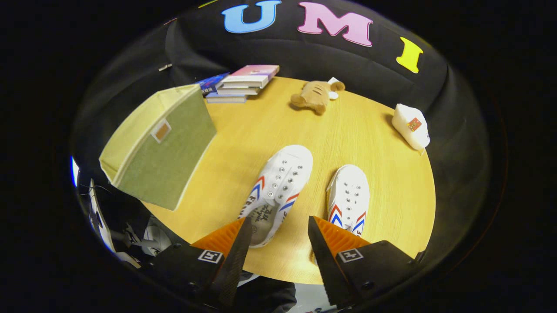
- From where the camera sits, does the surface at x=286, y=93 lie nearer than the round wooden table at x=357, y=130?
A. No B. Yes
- A.
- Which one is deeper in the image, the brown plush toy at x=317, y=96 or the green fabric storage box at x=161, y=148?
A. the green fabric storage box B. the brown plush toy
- B.
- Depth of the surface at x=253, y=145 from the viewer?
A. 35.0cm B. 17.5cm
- A.
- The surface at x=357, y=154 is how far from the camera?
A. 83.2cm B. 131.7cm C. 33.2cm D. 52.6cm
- C.
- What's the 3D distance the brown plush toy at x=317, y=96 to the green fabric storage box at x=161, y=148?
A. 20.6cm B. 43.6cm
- B.
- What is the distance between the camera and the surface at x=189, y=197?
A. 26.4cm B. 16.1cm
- A.
